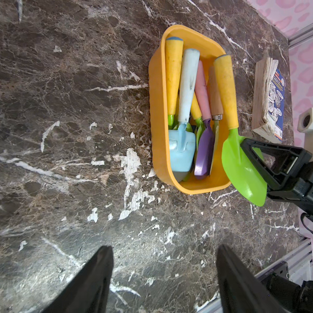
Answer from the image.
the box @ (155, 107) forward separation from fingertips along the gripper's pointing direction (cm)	21.5
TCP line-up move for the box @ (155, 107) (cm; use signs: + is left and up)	(1.4, 2.7)
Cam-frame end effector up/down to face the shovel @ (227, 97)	up
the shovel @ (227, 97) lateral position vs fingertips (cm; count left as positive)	-11.6
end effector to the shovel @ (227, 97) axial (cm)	26.9
